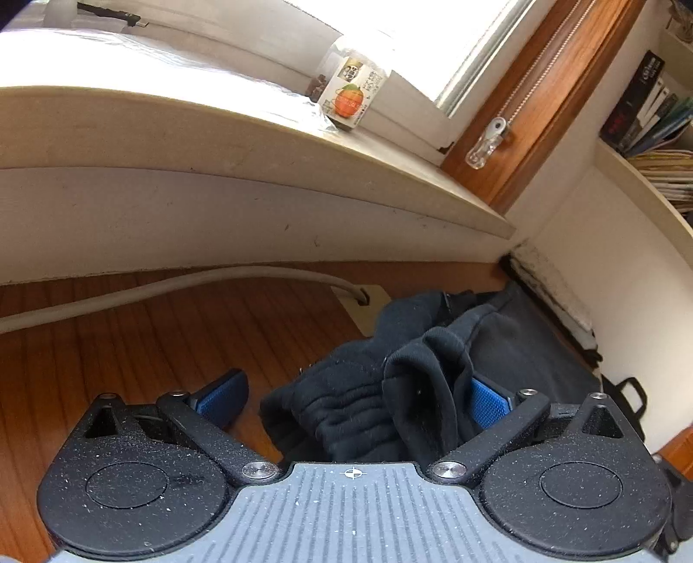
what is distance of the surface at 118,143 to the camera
It's 8 cm away.

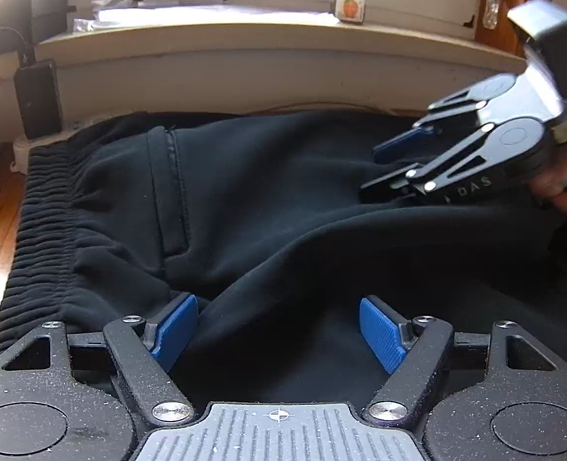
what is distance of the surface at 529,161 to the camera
It's 16 cm away.

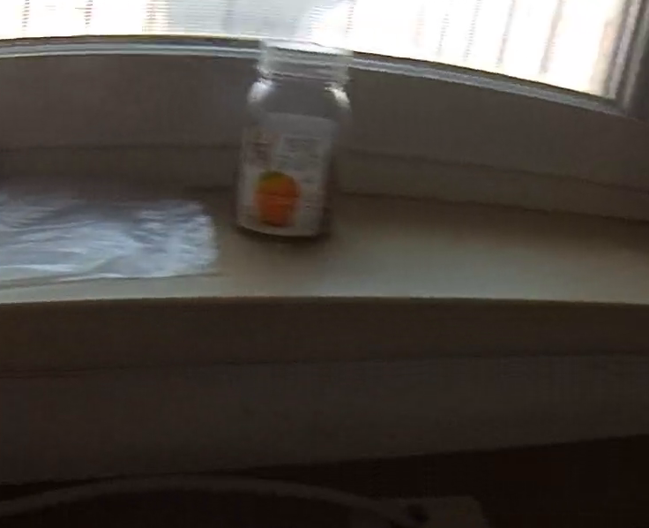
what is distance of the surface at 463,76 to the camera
It's 38 cm away.

